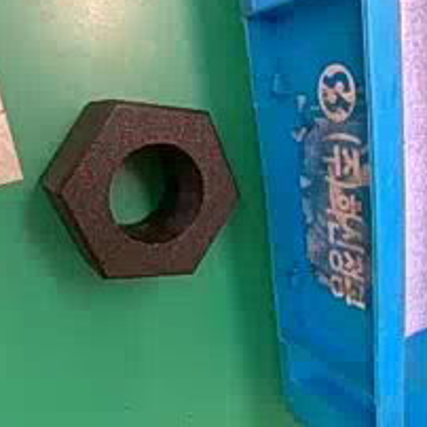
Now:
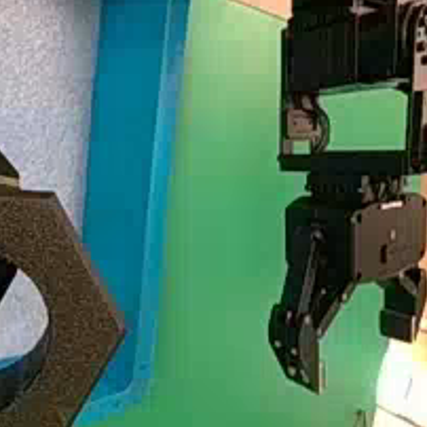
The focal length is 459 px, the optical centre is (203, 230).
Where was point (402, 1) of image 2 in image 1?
out of view
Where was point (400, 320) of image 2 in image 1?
out of view
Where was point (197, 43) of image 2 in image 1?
out of view
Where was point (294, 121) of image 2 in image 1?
out of view
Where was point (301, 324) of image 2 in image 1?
out of view
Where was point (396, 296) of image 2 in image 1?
out of view
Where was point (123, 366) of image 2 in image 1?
out of view
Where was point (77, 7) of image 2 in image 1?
out of view
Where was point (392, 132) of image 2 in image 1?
out of view
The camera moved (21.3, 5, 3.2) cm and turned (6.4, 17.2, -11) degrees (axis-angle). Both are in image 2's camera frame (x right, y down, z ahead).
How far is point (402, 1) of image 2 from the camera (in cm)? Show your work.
Match in image 1: out of view, so can't triangulate
Depth ≈ 23.8 cm
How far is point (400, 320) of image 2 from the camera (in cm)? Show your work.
Match in image 1: out of view, so can't triangulate
Depth ≈ 34.5 cm
